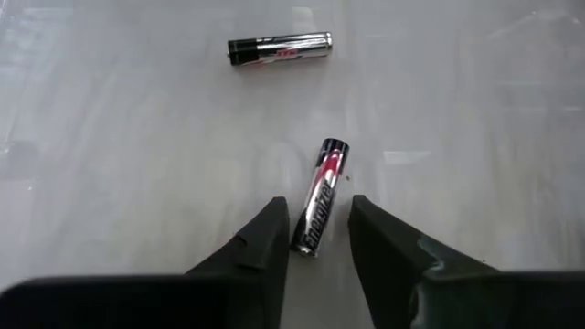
the silvery battery @ column 332, row 159 longest dimension: 4.3 cm
viewer distance to the silvery battery @ column 332, row 159: 11.0 cm
